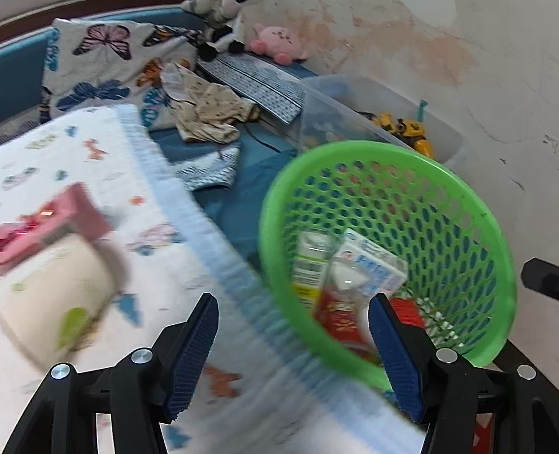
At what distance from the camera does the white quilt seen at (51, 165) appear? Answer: approx. 10.6in
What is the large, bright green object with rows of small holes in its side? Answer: A plastic basket
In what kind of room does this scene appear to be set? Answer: A bedroom
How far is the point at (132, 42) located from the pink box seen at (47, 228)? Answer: approx. 37.7in
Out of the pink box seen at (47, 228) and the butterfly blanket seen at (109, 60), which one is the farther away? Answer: the butterfly blanket
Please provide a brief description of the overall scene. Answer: The black gripper is positioned over a bed with light, patterned bedding, on which a pink item and a whitish item rest at the left. A green container holding several packaged items is at the right. Behind them are a patterned pillow, crumpled fabrics, soft toys and a clear plastic bin against a pale wall.
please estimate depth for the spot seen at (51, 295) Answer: approx. 5.2in
